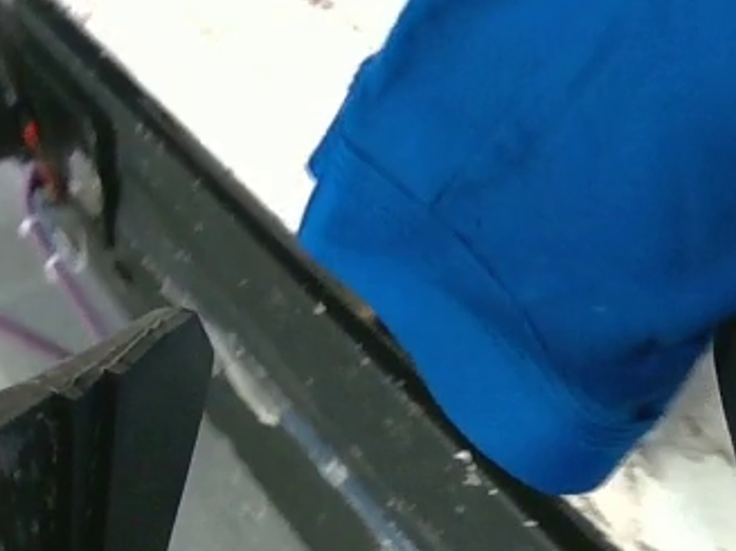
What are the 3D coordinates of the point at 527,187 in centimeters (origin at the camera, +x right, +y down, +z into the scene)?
(2.6, -1.4, 14.0)

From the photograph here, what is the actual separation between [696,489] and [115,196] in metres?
0.30

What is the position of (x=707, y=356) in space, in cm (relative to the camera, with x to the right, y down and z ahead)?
(6.1, 1.5, 15.3)

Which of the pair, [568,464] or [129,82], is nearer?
[568,464]

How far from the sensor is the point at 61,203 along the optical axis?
0.46 metres

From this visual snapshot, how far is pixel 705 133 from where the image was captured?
0.11 meters

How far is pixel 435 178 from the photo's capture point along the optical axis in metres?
0.15

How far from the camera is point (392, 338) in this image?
0.878 ft

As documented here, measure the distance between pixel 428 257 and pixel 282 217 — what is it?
0.12m

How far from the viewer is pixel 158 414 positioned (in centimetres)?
13.5

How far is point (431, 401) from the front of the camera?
0.25 metres

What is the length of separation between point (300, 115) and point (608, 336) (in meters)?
0.13

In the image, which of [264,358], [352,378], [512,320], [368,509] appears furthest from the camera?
[264,358]

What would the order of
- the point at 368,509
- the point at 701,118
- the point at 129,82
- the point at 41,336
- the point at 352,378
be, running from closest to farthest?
the point at 701,118 → the point at 352,378 → the point at 368,509 → the point at 129,82 → the point at 41,336

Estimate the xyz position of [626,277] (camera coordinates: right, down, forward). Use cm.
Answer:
(3.9, 0.0, 13.1)

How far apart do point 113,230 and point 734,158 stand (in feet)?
1.15

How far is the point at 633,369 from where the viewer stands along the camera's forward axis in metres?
0.14

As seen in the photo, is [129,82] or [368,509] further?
[129,82]

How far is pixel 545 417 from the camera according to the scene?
154 millimetres

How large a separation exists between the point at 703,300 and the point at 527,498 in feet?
0.38

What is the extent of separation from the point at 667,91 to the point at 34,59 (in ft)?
1.19

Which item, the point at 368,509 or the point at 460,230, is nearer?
the point at 460,230

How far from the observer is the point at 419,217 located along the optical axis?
160 millimetres
